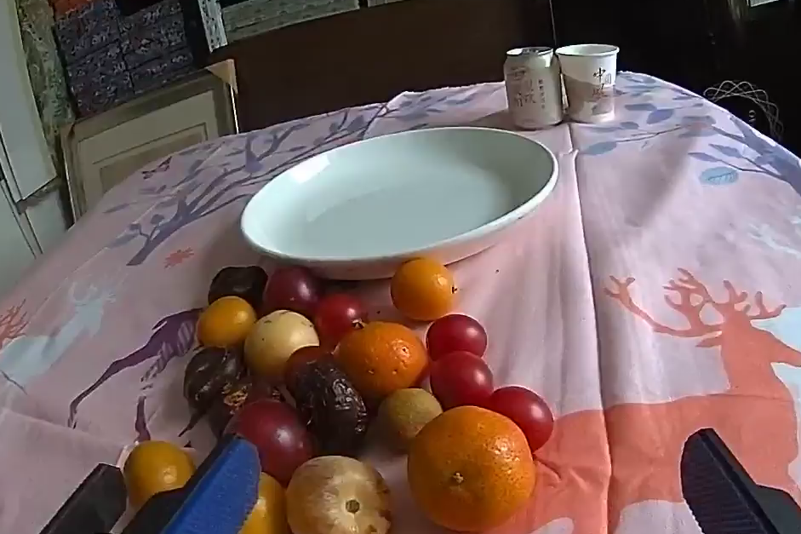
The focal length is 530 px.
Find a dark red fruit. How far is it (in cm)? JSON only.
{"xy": [458, 378], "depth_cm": 23.3}
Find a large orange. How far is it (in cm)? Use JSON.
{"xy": [472, 471], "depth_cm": 17.2}
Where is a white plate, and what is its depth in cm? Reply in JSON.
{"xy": [368, 205], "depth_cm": 45.0}
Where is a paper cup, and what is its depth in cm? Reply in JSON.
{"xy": [590, 63], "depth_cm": 53.2}
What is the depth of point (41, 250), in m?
1.214
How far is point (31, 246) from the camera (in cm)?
117.5
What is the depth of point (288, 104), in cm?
130.5
